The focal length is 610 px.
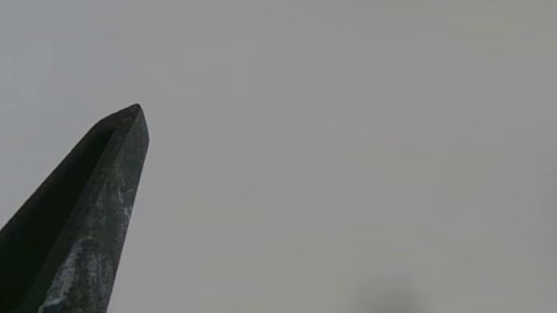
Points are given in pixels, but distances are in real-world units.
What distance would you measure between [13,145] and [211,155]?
9.7 cm

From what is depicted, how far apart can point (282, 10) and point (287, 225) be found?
15.4cm

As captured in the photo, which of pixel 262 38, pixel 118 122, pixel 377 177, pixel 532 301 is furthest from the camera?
pixel 262 38

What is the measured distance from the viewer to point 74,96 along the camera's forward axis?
31.1 centimetres

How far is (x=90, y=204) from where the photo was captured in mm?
93

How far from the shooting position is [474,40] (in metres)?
0.293

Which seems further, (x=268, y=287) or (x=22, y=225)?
(x=268, y=287)

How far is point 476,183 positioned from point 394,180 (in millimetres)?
31

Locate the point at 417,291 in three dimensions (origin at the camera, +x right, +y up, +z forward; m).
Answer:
(0.047, -0.045, 0.200)

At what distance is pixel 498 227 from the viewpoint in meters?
0.213

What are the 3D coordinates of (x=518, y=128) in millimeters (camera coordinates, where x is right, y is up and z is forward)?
(101, 12, 246)

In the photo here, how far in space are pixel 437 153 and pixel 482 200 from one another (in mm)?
29

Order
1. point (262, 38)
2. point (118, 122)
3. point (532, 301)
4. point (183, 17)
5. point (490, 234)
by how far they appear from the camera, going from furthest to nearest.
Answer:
point (183, 17), point (262, 38), point (490, 234), point (532, 301), point (118, 122)

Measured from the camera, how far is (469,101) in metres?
0.263

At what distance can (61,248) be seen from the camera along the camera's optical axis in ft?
0.279

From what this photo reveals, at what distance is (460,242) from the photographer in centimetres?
21.1

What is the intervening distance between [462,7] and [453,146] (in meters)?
0.107

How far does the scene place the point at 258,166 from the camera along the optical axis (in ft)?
0.832

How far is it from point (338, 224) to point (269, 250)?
2.7 centimetres

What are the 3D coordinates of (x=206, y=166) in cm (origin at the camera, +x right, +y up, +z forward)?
(-2.9, -0.4, 25.9)

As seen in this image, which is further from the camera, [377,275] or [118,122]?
[377,275]

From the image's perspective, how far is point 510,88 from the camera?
0.866 feet
